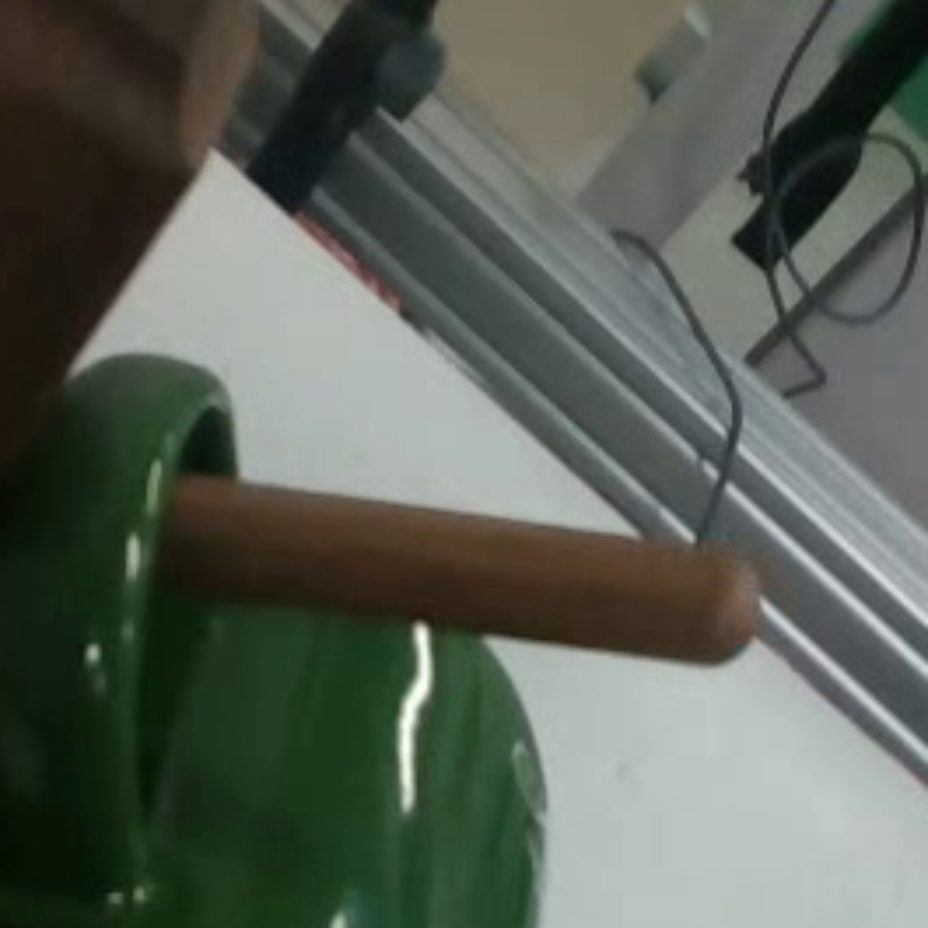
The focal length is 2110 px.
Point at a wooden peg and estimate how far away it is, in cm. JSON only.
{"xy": [446, 572], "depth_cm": 16.0}
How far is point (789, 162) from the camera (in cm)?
123.7
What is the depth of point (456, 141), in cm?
89.6
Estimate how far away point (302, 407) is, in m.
0.645
